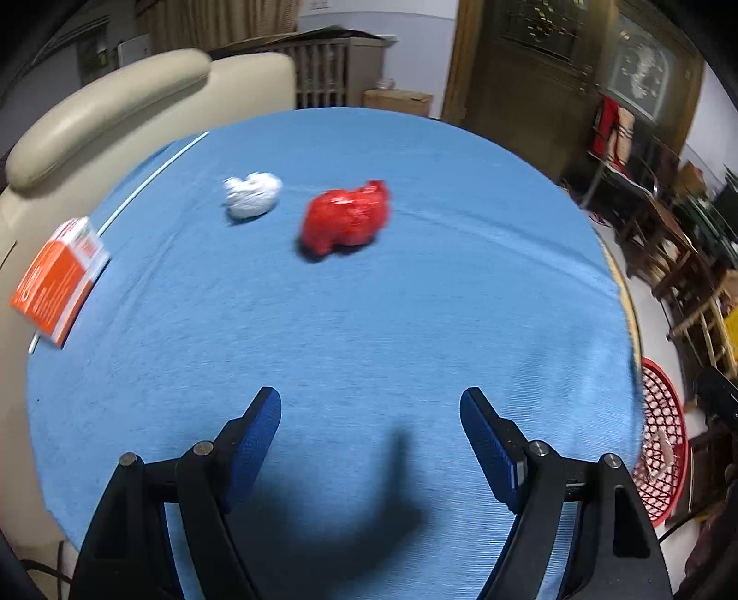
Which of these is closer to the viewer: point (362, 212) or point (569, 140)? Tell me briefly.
Point (362, 212) is closest.

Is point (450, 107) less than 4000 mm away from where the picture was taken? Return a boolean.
True

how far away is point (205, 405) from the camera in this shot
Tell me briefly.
Depth: 160 mm.

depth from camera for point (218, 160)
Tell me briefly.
The depth is 370 mm.

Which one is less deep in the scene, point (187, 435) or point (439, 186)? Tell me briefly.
Point (187, 435).

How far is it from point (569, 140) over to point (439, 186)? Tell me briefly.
The distance is about 2237 mm.

